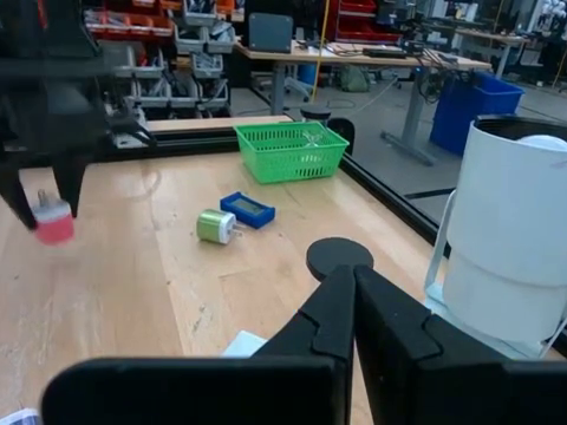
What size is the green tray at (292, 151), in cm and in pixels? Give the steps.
Real span ~ 15.4 cm
Edge pixels: (243, 155), (345, 148)
Apparent span = sqrt((345 - 243)**2 + (155 - 148)**2) = 102 px
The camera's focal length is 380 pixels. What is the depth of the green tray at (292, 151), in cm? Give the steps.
Depth = focal length * real span / apparent span = 380 * 15.4 / 102 = 57.4 cm
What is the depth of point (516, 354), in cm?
30.4
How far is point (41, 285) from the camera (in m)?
0.345
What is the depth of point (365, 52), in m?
2.446
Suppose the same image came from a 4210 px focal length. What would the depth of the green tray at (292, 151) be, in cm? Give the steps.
Depth = focal length * real span / apparent span = 4210 * 15.4 / 102 = 635.6 cm
